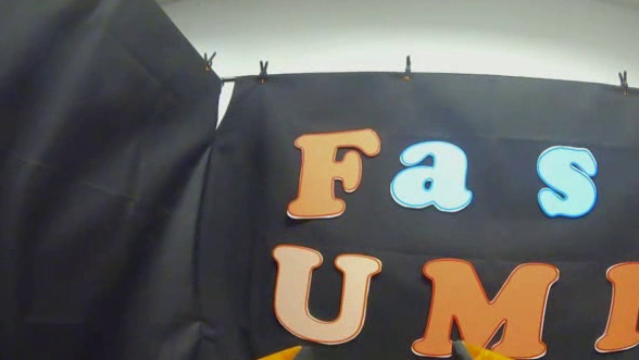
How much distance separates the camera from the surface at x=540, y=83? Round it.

about 0.86 m

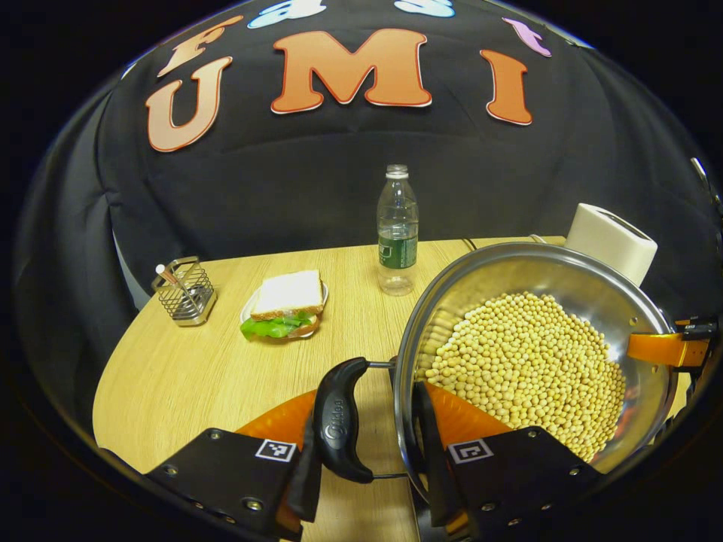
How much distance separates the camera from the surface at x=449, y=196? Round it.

about 0.53 m

